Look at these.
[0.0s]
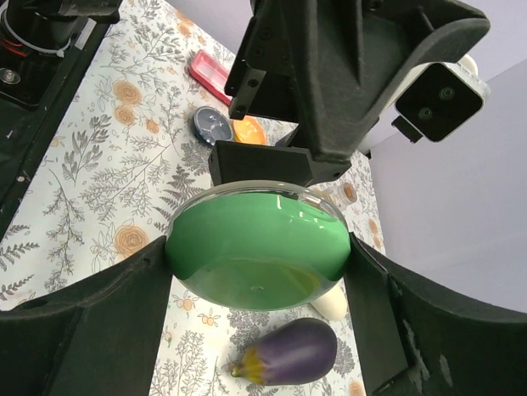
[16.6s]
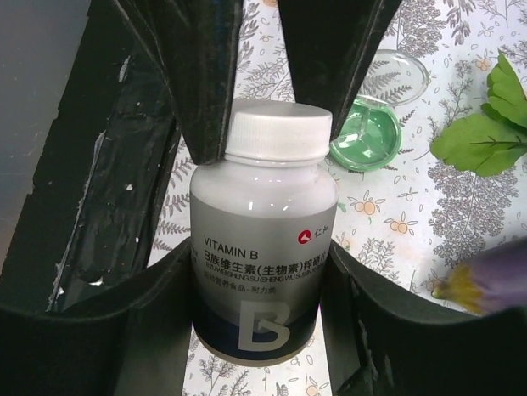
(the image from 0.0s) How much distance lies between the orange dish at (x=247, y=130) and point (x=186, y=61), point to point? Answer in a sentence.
Taking depth into account, the orange dish at (x=247, y=130) and point (x=186, y=61) are 16 cm apart.
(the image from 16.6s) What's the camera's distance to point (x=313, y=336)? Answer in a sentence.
Point (x=313, y=336) has a depth from the camera of 30 cm.
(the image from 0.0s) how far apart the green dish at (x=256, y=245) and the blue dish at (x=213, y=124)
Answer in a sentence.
Taking depth into account, the green dish at (x=256, y=245) and the blue dish at (x=213, y=124) are 45 cm apart.
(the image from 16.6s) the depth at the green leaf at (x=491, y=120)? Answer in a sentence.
The green leaf at (x=491, y=120) appears at a camera distance of 32 cm.
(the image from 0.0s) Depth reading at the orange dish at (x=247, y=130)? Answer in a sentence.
Along the camera's viewing axis, the orange dish at (x=247, y=130) is 59 cm out.
